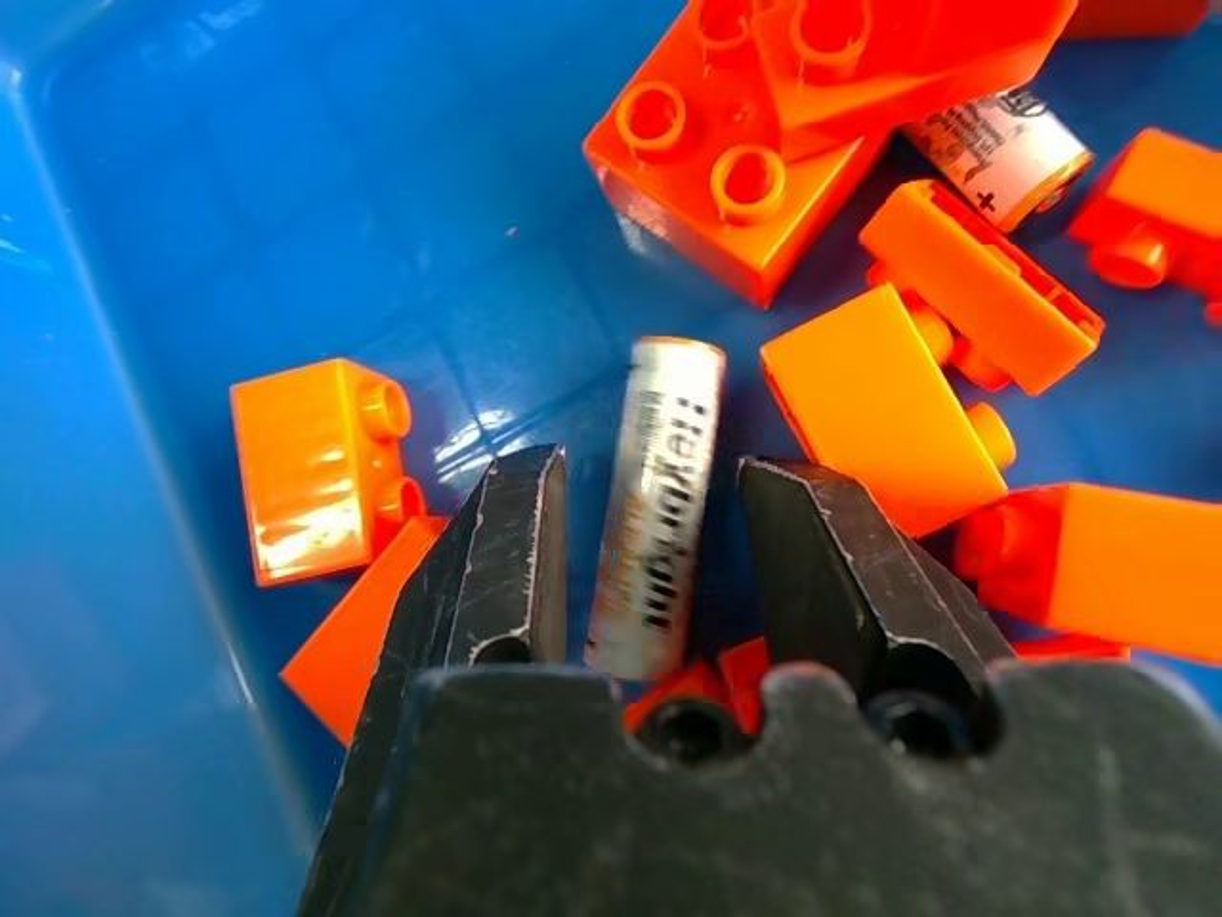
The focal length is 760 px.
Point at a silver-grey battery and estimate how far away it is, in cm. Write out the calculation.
Location: (659, 507)
Edge pixels: (629, 681), (682, 338)
Size in pixels = √((682 − 629)² + (681 − 338)²) = 347 px
Real size ≈ 4.6 cm
Distance = focal length × real size ÷ size in pixels = 760 × 4.6 ÷ 347 = 10.1 cm
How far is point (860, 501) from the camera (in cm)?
9.0
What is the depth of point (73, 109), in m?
0.139
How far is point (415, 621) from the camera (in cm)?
7.6
